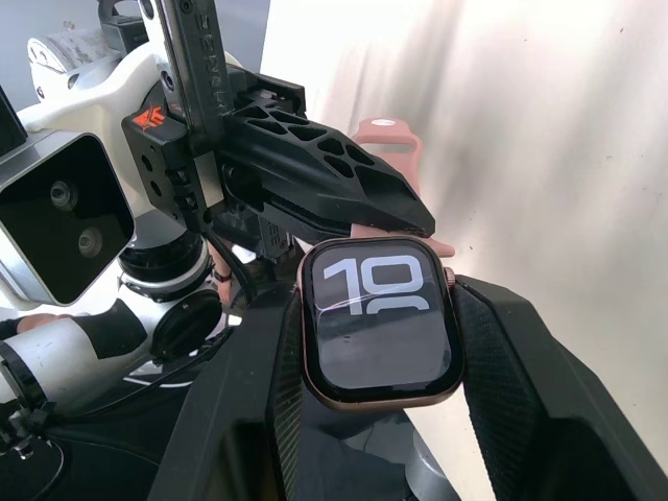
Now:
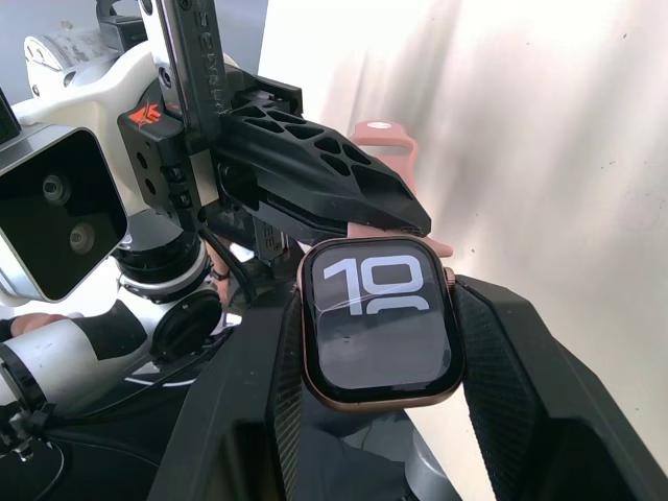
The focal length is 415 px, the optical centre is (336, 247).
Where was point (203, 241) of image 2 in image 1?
[205, 241]
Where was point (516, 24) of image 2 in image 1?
[514, 20]
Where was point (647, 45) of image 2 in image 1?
[645, 39]
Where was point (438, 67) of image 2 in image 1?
[438, 64]
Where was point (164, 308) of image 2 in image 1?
[164, 307]
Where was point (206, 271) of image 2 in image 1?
[207, 271]
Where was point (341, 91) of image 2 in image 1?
[343, 89]
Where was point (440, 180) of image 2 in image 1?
[440, 177]
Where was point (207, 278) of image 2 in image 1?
[208, 277]
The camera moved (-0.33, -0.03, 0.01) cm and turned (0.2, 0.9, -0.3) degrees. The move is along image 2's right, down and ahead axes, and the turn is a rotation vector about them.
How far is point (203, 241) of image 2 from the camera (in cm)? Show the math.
Match in image 1: (205, 241)
Lens distortion: small
With the camera's turn undone = (205, 241) rotated by (-0.2, -0.9, 0.3) degrees = (198, 242)
Shift in x = 198 - 203 = -5 px, too small to triangulate
Depth ~ 29.6 cm
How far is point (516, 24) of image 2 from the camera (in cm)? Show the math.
Match in image 1: (514, 20)
Lens distortion: small
With the camera's turn undone = (514, 20) rotated by (-0.2, -0.9, 0.3) degrees = (507, 24)
Shift in x = 507 - 516 = -9 px, too small to triangulate
Depth ~ 15.8 cm
